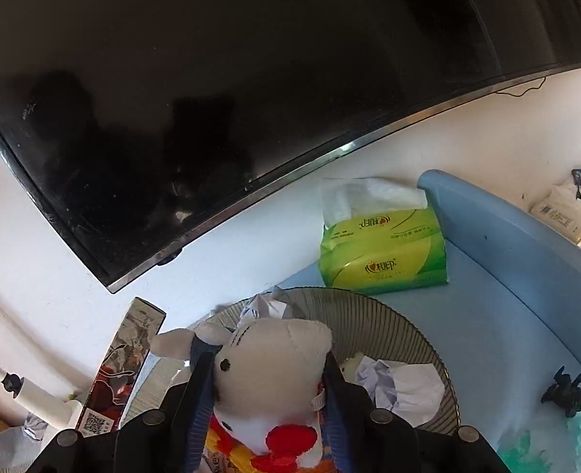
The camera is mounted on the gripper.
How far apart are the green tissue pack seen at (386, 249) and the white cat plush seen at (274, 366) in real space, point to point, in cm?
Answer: 19.1
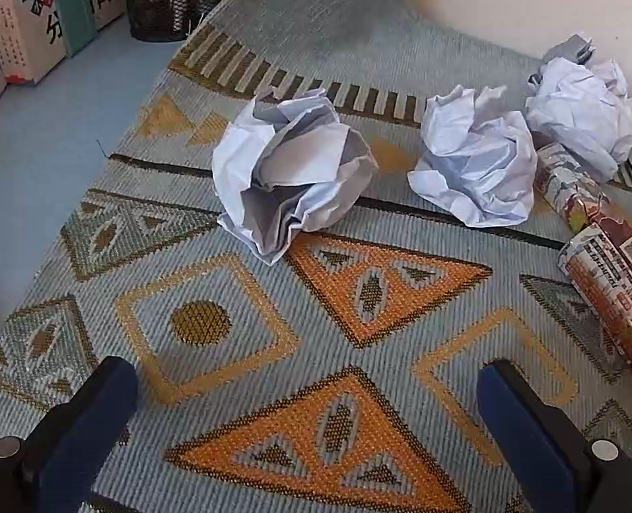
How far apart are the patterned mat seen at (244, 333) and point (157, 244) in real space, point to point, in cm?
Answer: 4.5
